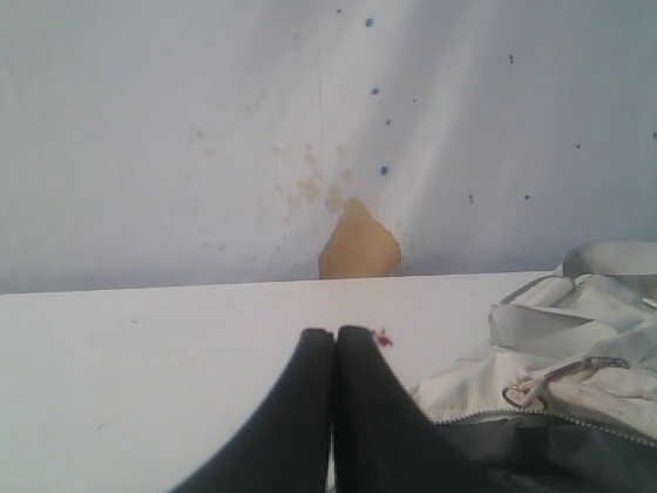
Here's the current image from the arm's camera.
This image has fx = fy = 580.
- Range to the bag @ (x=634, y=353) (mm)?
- 401 millimetres.
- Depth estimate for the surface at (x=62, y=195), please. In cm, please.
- 79.0 centimetres.
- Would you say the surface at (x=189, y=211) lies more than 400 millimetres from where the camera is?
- Yes.
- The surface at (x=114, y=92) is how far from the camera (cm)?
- 73.6 centimetres.
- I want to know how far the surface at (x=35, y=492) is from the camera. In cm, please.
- 44.5 centimetres.
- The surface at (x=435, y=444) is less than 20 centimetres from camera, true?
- Yes.
